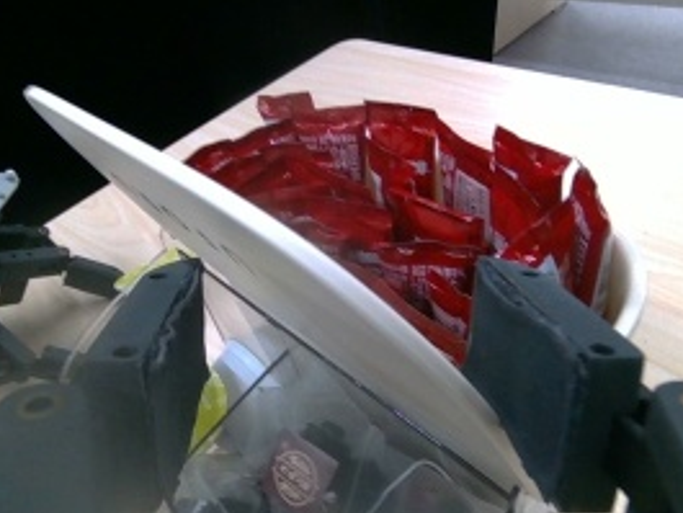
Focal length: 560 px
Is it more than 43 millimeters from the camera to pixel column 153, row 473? yes
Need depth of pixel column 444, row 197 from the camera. 190 millimeters
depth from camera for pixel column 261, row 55 975 millimeters
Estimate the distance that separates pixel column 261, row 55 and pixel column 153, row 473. 986 millimeters
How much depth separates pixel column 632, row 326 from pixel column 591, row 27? 1688 millimeters
